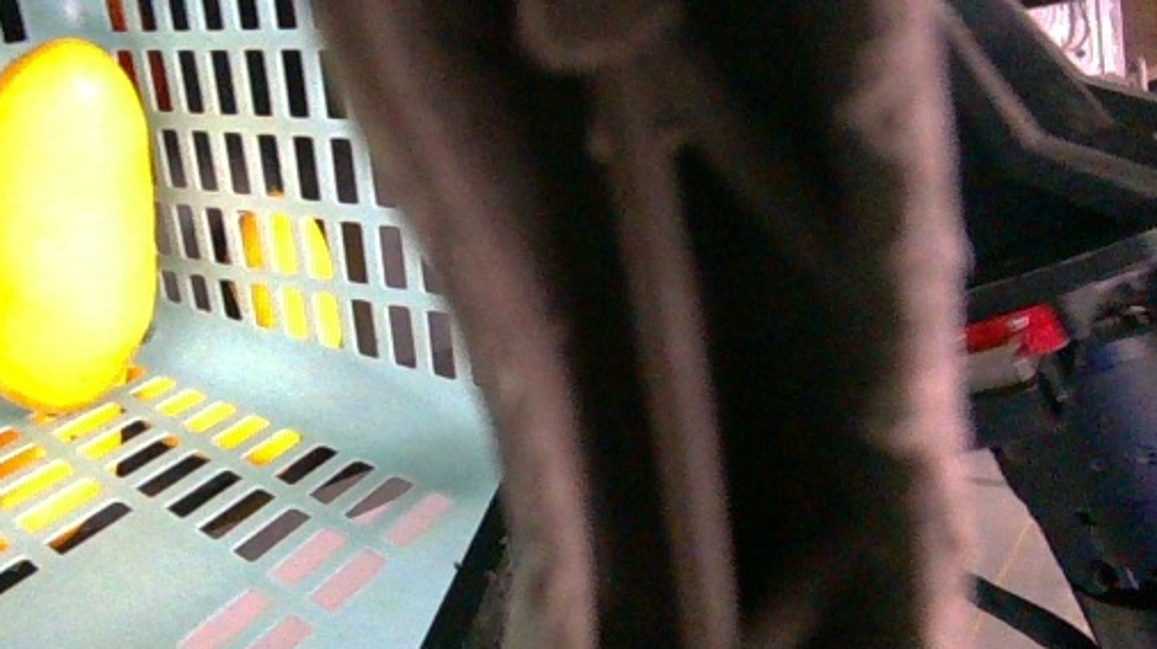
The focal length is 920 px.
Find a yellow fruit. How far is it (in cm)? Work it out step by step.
Pixel: (56, 197)
Edges: (54, 42), (54, 412)
Apparent size = 412 - 42 = 370 px
True size ≈ 11.9 cm
Distance = focal length * true size / apparent size = 920 * 11.9 / 370 = 29.6 cm
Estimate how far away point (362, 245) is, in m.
0.293
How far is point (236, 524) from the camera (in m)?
0.265
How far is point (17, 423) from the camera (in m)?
0.311
